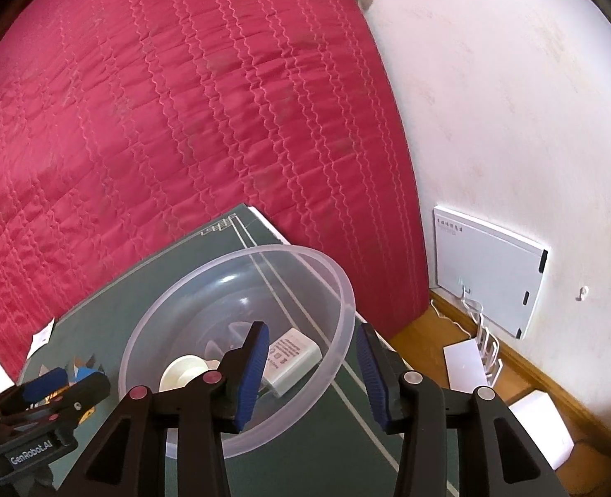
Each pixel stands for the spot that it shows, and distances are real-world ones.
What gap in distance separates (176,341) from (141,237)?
0.39 m

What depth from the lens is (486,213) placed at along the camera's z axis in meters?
0.56

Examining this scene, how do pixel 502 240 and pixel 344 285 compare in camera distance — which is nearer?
pixel 344 285

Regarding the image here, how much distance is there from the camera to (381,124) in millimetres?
633

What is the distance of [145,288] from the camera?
0.39m

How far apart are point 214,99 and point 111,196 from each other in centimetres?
31.8

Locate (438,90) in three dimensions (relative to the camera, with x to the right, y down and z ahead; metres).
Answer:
(0.338, -0.412, 0.501)

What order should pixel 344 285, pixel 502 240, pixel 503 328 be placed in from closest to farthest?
pixel 344 285 < pixel 502 240 < pixel 503 328

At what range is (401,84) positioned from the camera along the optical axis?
586 millimetres

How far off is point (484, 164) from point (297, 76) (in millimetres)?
506

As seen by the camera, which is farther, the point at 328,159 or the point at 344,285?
the point at 328,159

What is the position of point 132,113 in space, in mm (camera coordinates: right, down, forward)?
(-379, -301, 408)

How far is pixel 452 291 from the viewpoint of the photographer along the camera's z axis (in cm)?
80.3

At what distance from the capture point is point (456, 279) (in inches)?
29.95

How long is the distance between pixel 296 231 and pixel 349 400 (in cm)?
51.6

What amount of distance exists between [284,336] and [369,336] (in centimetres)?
9.4

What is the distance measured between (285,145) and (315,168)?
9.2 cm

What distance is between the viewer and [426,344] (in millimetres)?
851

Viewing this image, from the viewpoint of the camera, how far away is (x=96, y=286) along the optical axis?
48.1 cm

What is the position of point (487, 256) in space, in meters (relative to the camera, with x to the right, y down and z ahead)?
(0.517, 0.016, 0.592)

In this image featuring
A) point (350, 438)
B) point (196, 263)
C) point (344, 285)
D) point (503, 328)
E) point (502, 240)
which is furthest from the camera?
point (503, 328)

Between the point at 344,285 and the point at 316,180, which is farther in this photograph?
the point at 316,180

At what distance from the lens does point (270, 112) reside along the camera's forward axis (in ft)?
1.73
